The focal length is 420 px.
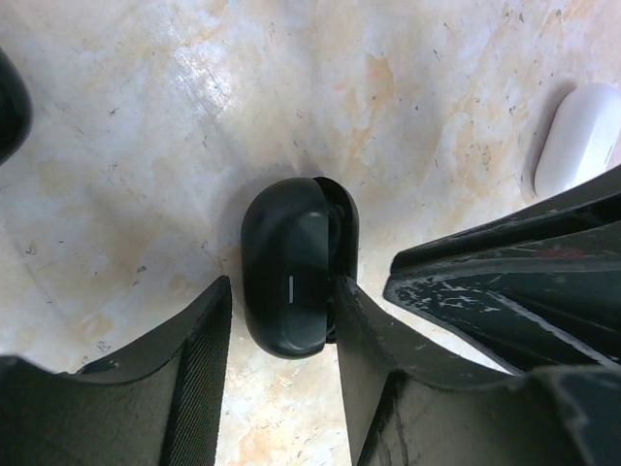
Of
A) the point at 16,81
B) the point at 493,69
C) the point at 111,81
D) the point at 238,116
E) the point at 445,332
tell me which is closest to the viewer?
the point at 16,81

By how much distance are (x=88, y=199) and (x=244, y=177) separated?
0.050m

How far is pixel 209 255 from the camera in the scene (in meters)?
0.145

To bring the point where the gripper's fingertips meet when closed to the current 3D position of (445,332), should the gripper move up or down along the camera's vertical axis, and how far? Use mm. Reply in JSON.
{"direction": "down", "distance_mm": 36}

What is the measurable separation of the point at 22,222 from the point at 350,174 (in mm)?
114

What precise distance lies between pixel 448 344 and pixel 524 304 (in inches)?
4.73

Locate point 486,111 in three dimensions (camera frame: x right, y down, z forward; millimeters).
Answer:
(84, -58, 205)

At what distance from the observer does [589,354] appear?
126 millimetres

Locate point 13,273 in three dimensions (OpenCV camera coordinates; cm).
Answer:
(-8.4, 1.1, 11.2)

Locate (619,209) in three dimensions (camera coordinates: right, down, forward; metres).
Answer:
(0.087, -0.007, 0.124)

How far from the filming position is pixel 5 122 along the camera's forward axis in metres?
0.089

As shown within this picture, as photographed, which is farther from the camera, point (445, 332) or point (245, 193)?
point (445, 332)

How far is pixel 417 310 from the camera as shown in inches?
6.01

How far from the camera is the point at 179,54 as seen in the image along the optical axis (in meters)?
0.122

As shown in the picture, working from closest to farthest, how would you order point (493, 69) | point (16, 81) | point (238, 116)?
point (16, 81) < point (238, 116) < point (493, 69)

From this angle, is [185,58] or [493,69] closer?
[185,58]

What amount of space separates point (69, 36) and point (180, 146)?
0.041 m

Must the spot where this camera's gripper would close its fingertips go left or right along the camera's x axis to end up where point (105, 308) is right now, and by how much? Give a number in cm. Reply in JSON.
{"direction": "left", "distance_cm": 5.6}

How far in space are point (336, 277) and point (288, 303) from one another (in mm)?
19

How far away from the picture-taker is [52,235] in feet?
0.379

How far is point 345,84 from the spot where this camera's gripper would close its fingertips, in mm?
78

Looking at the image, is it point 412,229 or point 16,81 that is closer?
point 16,81

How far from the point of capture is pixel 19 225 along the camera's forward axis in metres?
0.110

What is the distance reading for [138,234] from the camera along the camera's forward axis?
0.129 meters

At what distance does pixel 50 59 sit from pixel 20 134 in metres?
0.024

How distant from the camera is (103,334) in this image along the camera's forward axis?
0.432ft

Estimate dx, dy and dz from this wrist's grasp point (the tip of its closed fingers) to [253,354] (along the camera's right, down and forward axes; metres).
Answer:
(-0.013, 0.030, 0.019)
